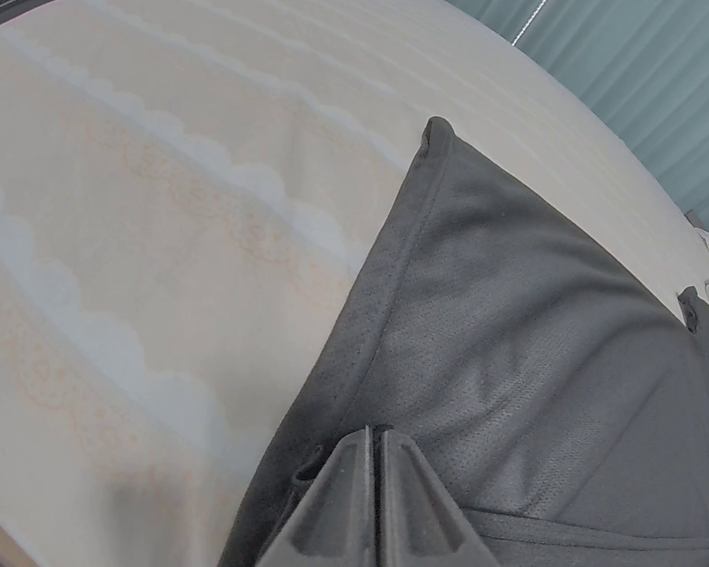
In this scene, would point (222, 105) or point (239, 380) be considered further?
point (222, 105)

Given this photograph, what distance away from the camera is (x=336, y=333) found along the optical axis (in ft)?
0.324

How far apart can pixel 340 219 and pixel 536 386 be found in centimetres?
11.1

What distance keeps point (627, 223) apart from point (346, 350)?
0.424 metres

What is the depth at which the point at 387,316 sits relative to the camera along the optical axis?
0.106 meters

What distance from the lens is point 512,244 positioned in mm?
153

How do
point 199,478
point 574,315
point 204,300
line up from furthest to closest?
point 574,315, point 204,300, point 199,478

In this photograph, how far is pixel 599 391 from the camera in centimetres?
12.5

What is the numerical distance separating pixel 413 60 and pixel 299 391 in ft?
1.121

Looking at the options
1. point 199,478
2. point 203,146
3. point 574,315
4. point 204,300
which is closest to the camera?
point 199,478

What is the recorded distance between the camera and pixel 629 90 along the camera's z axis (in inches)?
35.51

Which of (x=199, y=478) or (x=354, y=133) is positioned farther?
(x=354, y=133)

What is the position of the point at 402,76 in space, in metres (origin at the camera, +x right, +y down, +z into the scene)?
(0.040, -0.185, 0.235)

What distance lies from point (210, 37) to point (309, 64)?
0.259ft

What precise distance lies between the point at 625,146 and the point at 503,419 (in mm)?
1288

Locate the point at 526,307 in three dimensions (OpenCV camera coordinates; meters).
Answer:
(0.083, 0.012, 0.133)

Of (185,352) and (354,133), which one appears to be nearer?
(185,352)

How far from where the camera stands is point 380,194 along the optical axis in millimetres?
141

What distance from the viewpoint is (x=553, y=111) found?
1.424ft

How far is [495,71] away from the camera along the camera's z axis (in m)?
0.411

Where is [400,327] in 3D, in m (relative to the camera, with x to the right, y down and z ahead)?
(0.016, 0.016, 0.108)

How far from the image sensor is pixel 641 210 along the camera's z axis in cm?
38.7

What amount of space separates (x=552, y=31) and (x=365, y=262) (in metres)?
1.634
